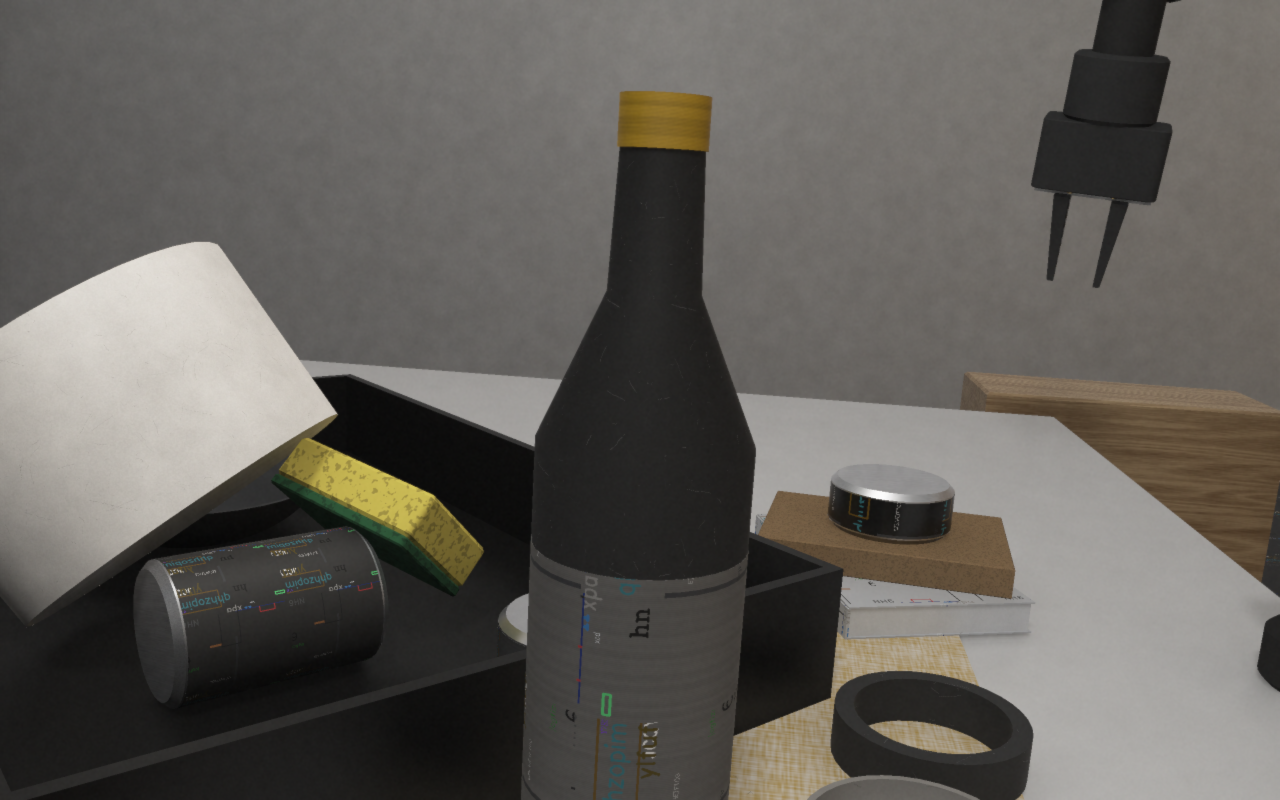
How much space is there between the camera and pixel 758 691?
1.841 feet

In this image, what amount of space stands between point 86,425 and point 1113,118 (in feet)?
2.455

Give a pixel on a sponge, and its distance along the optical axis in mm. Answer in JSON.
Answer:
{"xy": [381, 514], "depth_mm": 581}

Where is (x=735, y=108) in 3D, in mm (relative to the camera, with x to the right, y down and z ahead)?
(333, -1016, 3821)

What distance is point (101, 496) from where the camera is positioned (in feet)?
1.687

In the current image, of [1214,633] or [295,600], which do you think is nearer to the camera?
[295,600]

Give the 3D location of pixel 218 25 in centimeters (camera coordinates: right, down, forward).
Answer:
(-146.8, -130.4, 381.7)

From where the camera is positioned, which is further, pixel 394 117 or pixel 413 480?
pixel 394 117

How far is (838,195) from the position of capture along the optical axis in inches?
152.35

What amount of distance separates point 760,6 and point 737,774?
359.1 cm

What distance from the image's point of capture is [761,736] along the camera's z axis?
1.825 ft

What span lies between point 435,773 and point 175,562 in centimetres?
18.8

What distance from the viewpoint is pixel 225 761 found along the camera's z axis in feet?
1.248

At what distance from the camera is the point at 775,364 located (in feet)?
13.116

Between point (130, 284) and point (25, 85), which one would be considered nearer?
point (130, 284)

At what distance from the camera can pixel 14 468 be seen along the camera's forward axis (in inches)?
20.11

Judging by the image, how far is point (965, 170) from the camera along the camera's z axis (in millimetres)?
3840

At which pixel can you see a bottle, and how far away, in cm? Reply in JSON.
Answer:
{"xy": [641, 505], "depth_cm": 34.2}

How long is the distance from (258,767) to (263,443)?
0.203 metres
